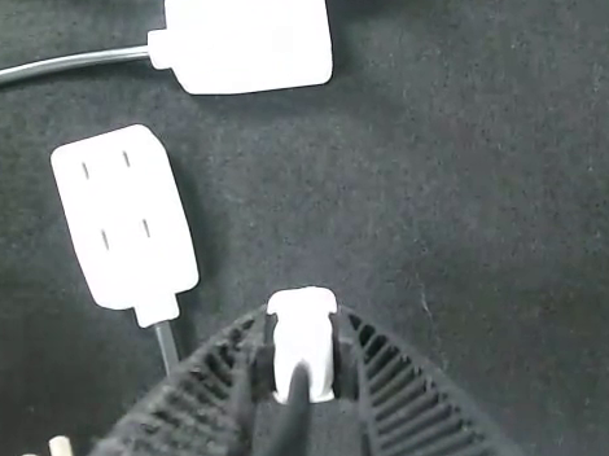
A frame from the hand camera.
direction to move the white connector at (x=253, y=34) to reach the angled white plug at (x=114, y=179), left or right: left
Considering only the image's vertical axis, the way the white connector lies from the angled white plug is up.
